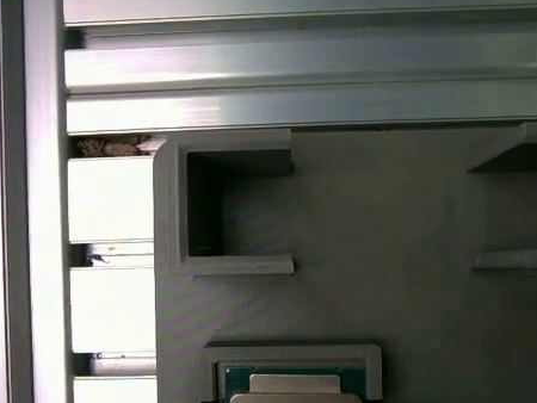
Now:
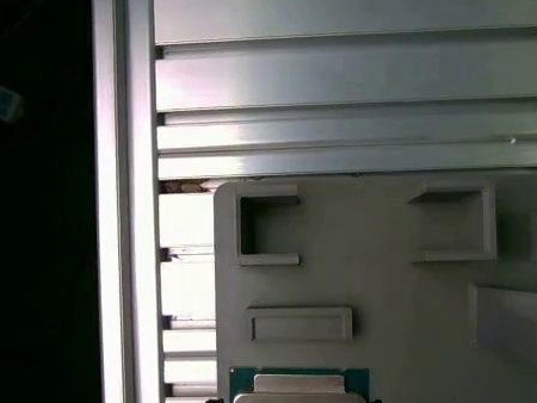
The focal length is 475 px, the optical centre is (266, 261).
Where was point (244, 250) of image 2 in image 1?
[201, 251]
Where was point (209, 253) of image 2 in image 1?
[149, 253]
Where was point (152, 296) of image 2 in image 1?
[57, 323]
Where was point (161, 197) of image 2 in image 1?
[72, 164]
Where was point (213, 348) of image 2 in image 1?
out of view
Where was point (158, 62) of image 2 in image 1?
out of view
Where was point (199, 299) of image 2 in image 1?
[137, 327]
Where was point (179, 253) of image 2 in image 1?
[104, 253]
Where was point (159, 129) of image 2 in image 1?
[68, 55]
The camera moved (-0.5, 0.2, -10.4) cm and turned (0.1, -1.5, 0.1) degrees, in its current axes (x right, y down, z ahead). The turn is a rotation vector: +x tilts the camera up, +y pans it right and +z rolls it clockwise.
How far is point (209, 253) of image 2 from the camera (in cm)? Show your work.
Same point in image 1: (149, 253)
Lens distortion: small
Corrected for the turn = (149, 253) rotated by (-0.1, 1.5, -0.1) degrees = (162, 254)
Disparity in x = 162 - 209 = -47 px
Pixels from centre = 162 - 266 = -104 px
Depth = (focal length * move right - pixels from centre * move ahead) / disparity = (475 * (-0.5) - (-104) * (-10.4)) / (-47) = (-237.5 - 1081.6) / (-47) = -1319.1 / (-47) = 28.1 cm
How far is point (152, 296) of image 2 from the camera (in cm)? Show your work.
Same point in image 1: (57, 323)
Lens distortion: small
Corrected for the turn = (57, 323) rotated by (-0.1, 1.5, -0.1) degrees = (72, 324)
Disparity in x = 72 - 152 = -80 px
Pixels from centre = 72 - 266 = -194 px
Depth = (focal length * move right - pixels from centre * move ahead) / disparity = (475 * (-0.5) - (-194) * (-10.4)) / (-80) = (-237.5 - 2017.6) / (-80) = -2255.1 / (-80) = 28.2 cm
